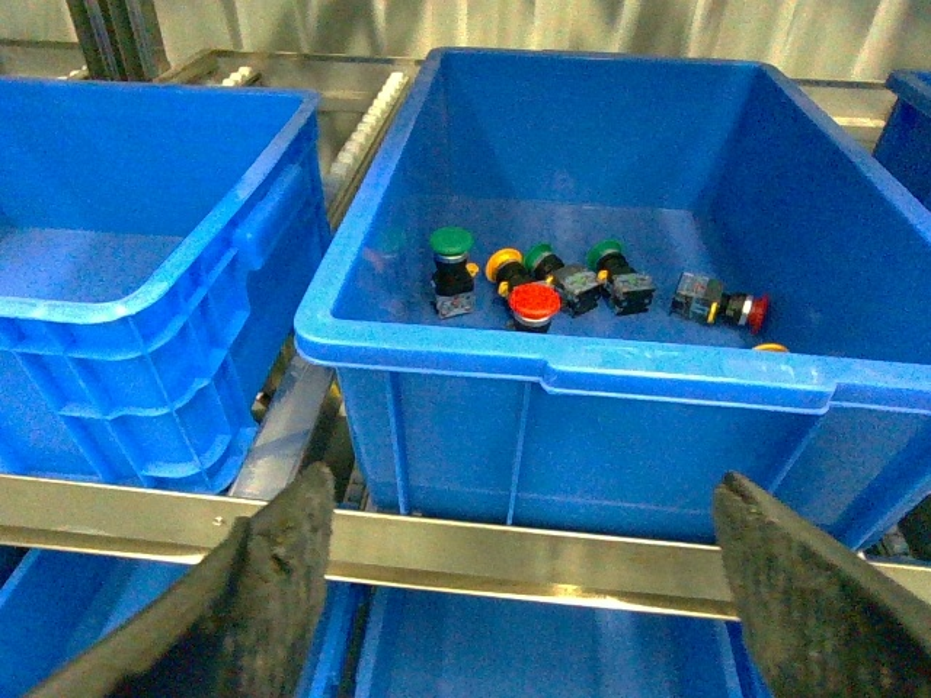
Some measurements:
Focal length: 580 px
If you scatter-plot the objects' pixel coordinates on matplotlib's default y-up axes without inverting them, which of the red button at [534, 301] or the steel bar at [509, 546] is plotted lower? the red button
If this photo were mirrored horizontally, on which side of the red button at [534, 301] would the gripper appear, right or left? right
